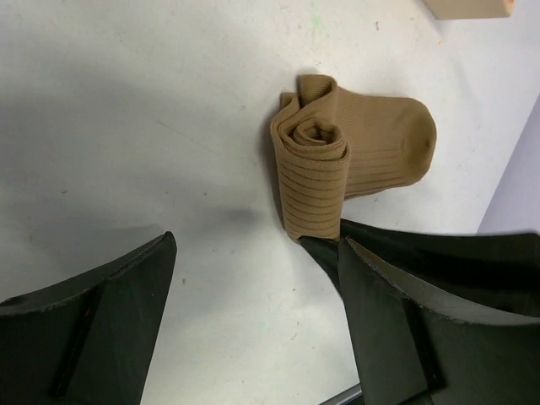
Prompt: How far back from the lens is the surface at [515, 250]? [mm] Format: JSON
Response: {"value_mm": 161}

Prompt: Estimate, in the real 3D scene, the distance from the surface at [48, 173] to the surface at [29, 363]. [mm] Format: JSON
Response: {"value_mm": 81}

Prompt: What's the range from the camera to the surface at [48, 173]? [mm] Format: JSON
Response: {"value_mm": 121}

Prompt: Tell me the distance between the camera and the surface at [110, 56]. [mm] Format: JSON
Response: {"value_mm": 122}

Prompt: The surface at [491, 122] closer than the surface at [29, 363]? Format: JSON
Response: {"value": false}

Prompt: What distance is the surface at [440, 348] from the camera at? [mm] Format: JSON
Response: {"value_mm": 61}

